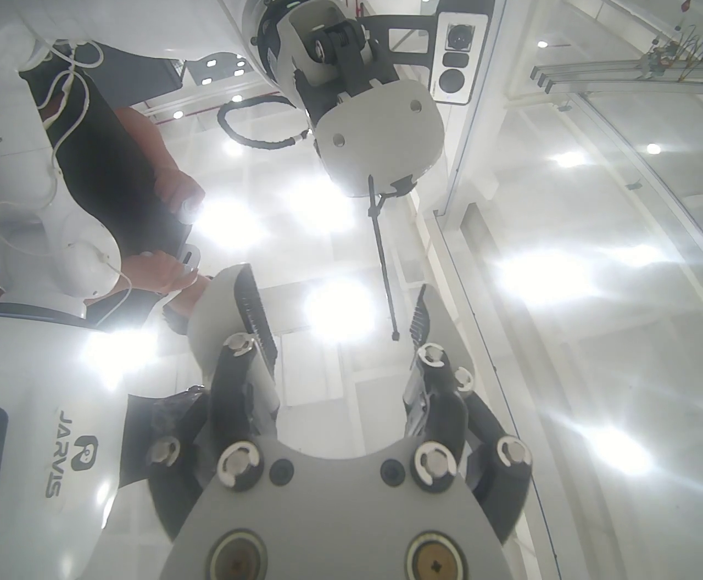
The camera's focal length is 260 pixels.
Along the camera's viewing axis, the surface at (x=377, y=383) is 5.04 meters out.
Of the surface at (x=611, y=418) and the surface at (x=562, y=388), the lower depth value goes to the surface at (x=611, y=418).
The camera is separated from the surface at (x=595, y=367) by 3.46 meters.
The z-distance from the camera to the surface at (x=150, y=85) is 1.51 meters.
A straight line from the surface at (x=562, y=388) to the surface at (x=611, y=418) would be 0.69 meters long.
The surface at (x=604, y=195) has a depth from the camera of 3.53 meters.
The camera is separated from the surface at (x=110, y=241) by 0.36 meters.
